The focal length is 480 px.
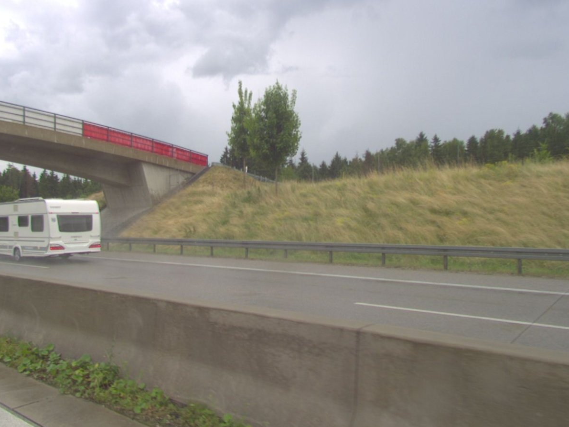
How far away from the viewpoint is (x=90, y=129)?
31.1 m

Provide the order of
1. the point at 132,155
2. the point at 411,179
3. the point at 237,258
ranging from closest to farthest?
1. the point at 237,258
2. the point at 411,179
3. the point at 132,155

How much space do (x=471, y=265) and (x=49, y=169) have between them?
2675cm

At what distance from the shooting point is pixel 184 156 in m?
38.2

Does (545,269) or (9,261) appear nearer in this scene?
(9,261)

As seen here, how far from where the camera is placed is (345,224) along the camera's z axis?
76.4 ft

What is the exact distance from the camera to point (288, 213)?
25945 mm

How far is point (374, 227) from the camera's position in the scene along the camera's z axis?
21847 mm

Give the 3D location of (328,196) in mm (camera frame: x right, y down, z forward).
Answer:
(2328, -867, 26110)

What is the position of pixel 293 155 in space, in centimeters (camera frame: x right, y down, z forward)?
(44, -333, 2833)

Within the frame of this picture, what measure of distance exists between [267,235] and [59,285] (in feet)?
45.0

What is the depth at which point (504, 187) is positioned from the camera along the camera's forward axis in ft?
70.1

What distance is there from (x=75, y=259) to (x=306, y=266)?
8077 mm

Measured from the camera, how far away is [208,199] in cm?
3267

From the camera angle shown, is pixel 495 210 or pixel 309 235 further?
pixel 309 235

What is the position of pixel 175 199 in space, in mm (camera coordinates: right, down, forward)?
(-8097, -1023, 34512)

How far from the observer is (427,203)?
73.0 ft

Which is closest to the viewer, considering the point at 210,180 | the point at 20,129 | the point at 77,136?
the point at 20,129

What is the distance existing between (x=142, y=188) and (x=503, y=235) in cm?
2525

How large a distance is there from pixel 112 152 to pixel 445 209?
22219mm

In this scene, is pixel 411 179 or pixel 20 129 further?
pixel 20 129

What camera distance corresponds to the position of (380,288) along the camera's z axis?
11.0m

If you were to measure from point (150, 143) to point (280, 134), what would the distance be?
11704 mm
